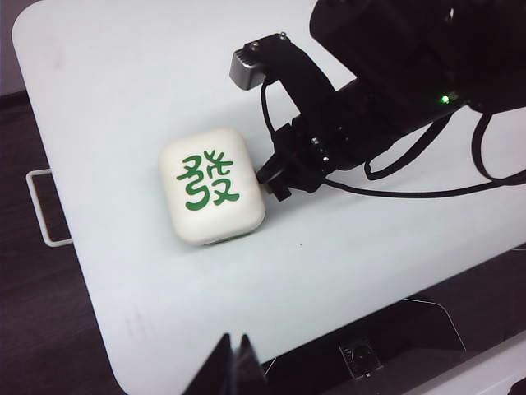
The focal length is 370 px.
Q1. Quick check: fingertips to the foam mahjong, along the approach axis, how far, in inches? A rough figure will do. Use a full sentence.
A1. The axial distance from the jaws to the foam mahjong is 9 inches.

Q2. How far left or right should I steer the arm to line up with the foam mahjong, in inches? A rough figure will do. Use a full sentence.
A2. I need to move sideways to line up with the foam mahjong, and the move is 2 inches to the left.

